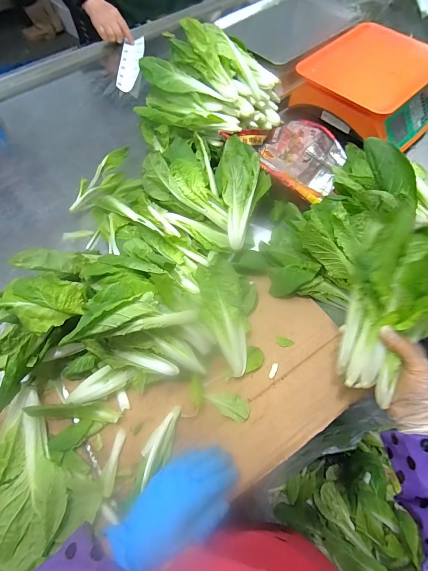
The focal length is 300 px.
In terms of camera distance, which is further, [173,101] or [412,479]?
[173,101]

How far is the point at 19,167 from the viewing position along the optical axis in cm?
69.7

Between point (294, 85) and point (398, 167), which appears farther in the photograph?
point (294, 85)

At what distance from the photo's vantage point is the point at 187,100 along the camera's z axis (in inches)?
23.73

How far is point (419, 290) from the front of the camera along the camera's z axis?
0.33m

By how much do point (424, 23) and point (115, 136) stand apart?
1158 mm

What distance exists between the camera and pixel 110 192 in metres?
0.64

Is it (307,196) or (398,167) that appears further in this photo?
(307,196)

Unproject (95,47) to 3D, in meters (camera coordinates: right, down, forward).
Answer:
(-0.342, -0.690, 0.876)

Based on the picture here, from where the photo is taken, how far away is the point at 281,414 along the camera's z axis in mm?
442

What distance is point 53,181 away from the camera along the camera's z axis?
0.67 metres

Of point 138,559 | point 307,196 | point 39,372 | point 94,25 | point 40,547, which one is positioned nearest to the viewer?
point 138,559

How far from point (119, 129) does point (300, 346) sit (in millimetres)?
674

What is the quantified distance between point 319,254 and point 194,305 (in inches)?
8.52

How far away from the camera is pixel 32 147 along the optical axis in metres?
0.73

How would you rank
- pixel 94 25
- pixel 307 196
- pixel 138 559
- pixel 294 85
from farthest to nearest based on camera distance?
pixel 94 25 → pixel 294 85 → pixel 307 196 → pixel 138 559

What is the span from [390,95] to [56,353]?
2.591 ft

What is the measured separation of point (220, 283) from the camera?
1.627 feet

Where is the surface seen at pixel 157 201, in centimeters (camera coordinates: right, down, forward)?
(-11.1, -16.5, 59.4)

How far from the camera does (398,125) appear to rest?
658 mm

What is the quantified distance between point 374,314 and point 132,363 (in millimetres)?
340

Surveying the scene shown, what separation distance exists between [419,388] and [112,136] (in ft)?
2.60

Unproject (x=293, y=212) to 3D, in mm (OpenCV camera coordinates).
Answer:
(142, -131, 540)
